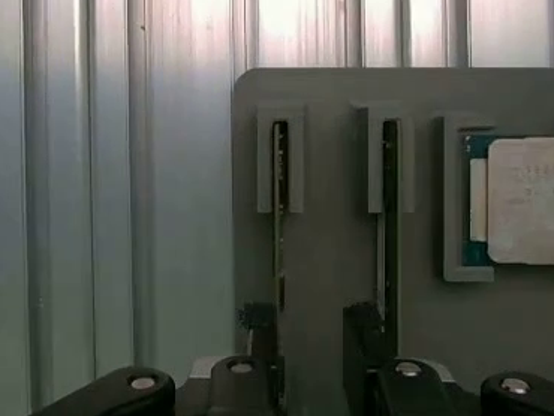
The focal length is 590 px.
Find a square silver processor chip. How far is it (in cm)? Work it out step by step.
Pixel: (547, 184)
Edges: (542, 138), (542, 264)
Apparent size = 264 - 138 = 126 px
Real size ≈ 4.3 cm
Distance = focal length * real size / apparent size = 590 * 4.3 / 126 = 20.1 cm
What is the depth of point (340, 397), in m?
0.212
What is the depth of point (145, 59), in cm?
22.4
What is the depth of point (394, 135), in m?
0.188
